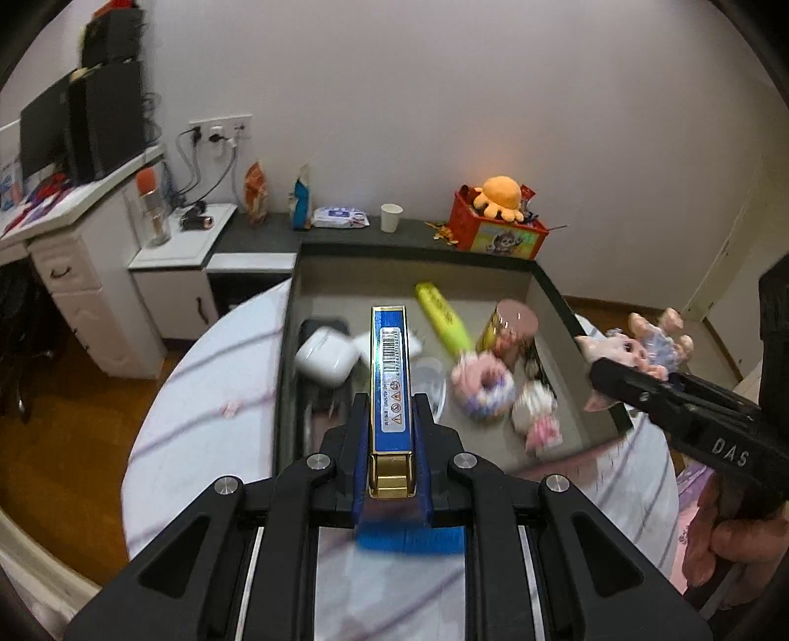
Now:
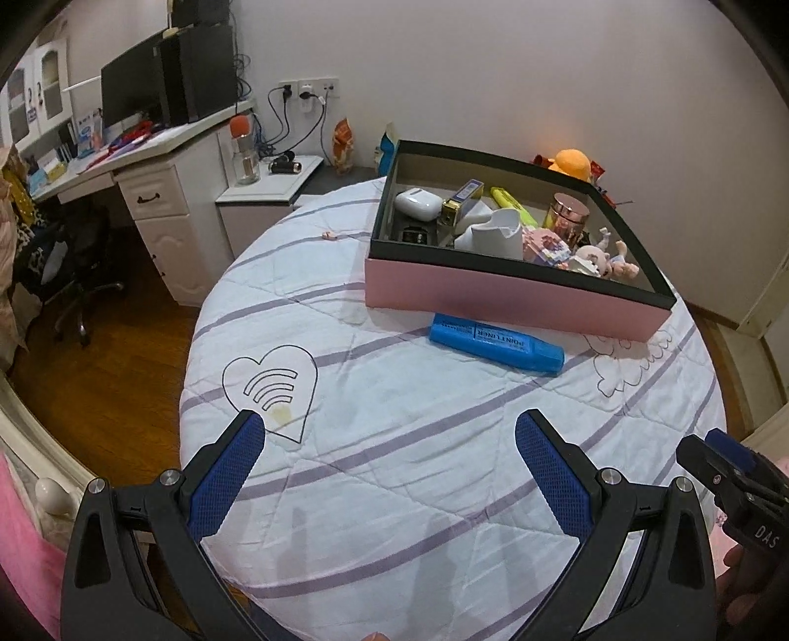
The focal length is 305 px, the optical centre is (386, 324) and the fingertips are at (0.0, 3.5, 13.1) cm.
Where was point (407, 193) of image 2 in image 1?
[312, 344]
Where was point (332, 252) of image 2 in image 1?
[233, 439]
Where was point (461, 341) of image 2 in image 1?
[392, 548]
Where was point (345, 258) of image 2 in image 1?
[248, 448]
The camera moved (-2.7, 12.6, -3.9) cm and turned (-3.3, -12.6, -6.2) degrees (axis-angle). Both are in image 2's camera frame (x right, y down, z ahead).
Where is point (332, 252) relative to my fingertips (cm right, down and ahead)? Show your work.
In image 1: (233, 439)
Lens distortion: too large to triangulate
Depth by eye ~ 26.3 cm
Right of the camera ~ -4.9 cm
Down from the camera ~ -6.3 cm
Offset = (right, down, depth) - fingertips = (-4.9, -6.3, 26.3) - (0.0, 3.5, 13.1) = (-4.9, -9.8, 13.2) cm
Between the fingers? no
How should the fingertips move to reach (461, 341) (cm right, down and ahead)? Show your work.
In image 1: (392, 548)
Lens distortion: too large to triangulate
Depth by eye ~ 20.3 cm
Right of the camera = (x - centre x) * depth / focal length = (461 - 386) * 20.3 / 305 = 5.0 cm
Down from the camera = (y - centre y) * depth / focal length = (341 - 324) * 20.3 / 305 = 1.1 cm
Offset = (right, down, depth) - fingertips = (5.0, 1.1, 20.3) - (0.0, 3.5, 13.1) = (5.0, -2.4, 7.2) cm
Between the fingers? no
